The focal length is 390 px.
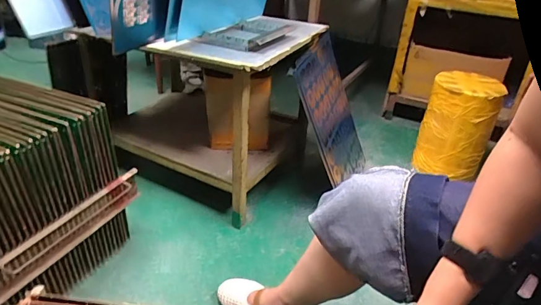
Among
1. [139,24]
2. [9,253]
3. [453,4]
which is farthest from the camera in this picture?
[453,4]

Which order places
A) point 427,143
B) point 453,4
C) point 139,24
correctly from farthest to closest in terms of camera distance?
point 453,4
point 427,143
point 139,24

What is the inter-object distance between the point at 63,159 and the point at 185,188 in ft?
1.439

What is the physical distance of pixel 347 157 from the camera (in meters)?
1.252

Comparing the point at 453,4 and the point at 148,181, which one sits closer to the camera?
the point at 148,181

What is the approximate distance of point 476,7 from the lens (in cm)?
158.0

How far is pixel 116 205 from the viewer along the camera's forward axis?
3.006 ft

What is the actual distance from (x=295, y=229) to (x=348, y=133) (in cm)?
40.6

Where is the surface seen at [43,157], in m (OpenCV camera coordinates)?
(-0.429, 0.010, 0.745)

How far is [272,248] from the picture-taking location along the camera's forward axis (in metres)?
1.058

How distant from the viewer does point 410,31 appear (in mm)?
1654

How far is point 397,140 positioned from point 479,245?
4.232 feet

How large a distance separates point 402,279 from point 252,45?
0.630 m

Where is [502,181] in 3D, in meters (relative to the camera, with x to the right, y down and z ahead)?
(0.233, 0.029, 0.397)

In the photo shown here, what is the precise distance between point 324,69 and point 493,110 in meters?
0.568

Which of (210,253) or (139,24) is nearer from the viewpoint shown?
(139,24)

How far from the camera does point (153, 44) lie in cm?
87.8

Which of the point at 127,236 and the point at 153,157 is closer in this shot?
the point at 127,236

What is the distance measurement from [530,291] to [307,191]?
1.163 metres

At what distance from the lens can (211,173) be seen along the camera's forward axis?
43.09 inches

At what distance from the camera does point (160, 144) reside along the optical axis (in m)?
1.170

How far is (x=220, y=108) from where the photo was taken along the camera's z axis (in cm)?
110.5

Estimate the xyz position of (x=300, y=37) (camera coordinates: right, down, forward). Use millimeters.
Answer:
(81, -309, 1060)
